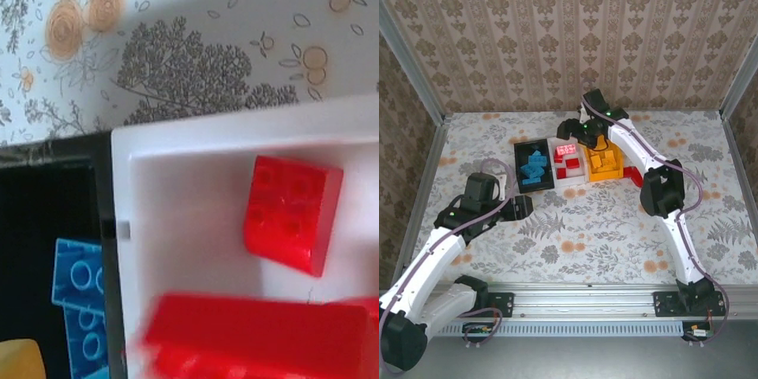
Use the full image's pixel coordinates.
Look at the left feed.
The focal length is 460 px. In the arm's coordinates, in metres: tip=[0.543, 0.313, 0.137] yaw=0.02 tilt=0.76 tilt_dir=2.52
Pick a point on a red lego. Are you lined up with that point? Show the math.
Red lego: pixel (258, 366)
Going straight down, the gripper lands at: (275, 328)
Error right in the picture ~ -0.001 m
Error up in the picture ~ -0.007 m
Picture right, in the arm's axes = (cos(yaw), sin(yaw)) = (cos(0.02), sin(0.02)) = (1.000, 0.020)
Picture up, in the arm's axes = (-sin(yaw), cos(yaw)) = (-0.020, 1.000)
Move = error right * picture right + error up * picture up = -0.001 * (1.000, 0.020) + (-0.007) * (-0.020, 1.000) = (-0.001, -0.007) m
New position = tip + move = (0.543, 0.313) + (-0.001, -0.007) = (0.542, 0.306) m
Distance to move = sqrt((-0.001)**2 + (-0.007)**2) = 0.007 m
Lined up (within 0.02 m)? 0.007 < 0.02, so yes
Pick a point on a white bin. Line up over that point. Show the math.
White bin: pixel (306, 117)
Going straight down, the gripper lands at: (275, 328)
Error right in the picture ~ 0.003 m
Error up in the picture ~ 0.051 m
Picture right, in the arm's axes = (cos(yaw), sin(yaw)) = (cos(0.02), sin(0.02)) = (1.000, 0.020)
Picture up, in the arm's axes = (-sin(yaw), cos(yaw)) = (-0.020, 1.000)
Move = error right * picture right + error up * picture up = 0.003 * (1.000, 0.020) + 0.051 * (-0.020, 1.000) = (0.002, 0.051) m
New position = tip + move = (0.543, 0.313) + (0.002, 0.051) = (0.545, 0.364) m
Distance to move = sqrt(0.002**2 + 0.051**2) = 0.051 m
Lined up before moving (within 0.02 m)? 0.051 >= 0.02, so no
